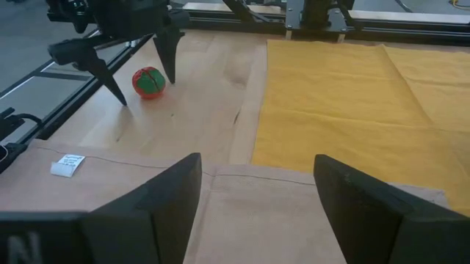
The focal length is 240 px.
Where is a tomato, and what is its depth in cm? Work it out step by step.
Location: (149, 83)
Edges: (138, 71), (160, 93)
Size in the image = sqrt((160 - 138)^2 + (93 - 71)^2) = 31 px
Physical size: about 4.2 cm
Depth = focal length * physical size / size in the image = 240 * 4.2 / 31 = 32.5 cm
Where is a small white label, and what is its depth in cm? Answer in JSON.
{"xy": [66, 164], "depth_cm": 26.3}
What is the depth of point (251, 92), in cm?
36.2
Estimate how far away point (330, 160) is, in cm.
9.9
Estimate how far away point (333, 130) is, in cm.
30.1
